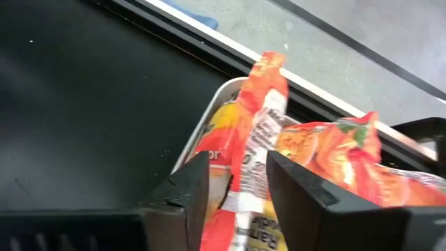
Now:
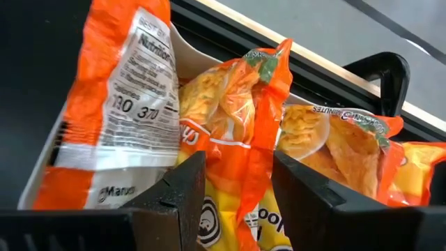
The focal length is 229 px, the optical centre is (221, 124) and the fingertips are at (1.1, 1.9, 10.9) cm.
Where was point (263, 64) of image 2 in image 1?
[356, 132]
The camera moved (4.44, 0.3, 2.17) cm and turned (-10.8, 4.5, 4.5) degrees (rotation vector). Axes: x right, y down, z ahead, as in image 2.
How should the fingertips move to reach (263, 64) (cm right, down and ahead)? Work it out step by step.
In image 1: (356, 132)
Lens distortion: small
Corrected for the turn = (356, 132) rotated by (10.8, -4.5, -4.5) degrees = (333, 79)
Shift in x = 333 - 263 = 70 px
Pixels from centre = 333 - 221 = 112 px
Depth = (focal length * move right - pixels from centre * move ahead) / shift = (229 * 4.44 - 112 * 2.17) / 70 = (1016.76 - 243.04) / 70 = 773.72 / 70 = 11.1 cm
Right of the camera = (x - centre x) * depth / focal length = (263 - 221) * 11.1 / 229 = 2.0 cm
Down from the camera = (y - centre y) * depth / focal length = (64 - 124) * 11.1 / 229 = -2.9 cm
From the fingertips = (right, down, depth) - fingertips = (2.0, -2.9, 11.1) - (1.1, 1.9, 10.9) = (0.9, -4.8, 0.2) cm
If I closed now, would that point be between the fingertips? no
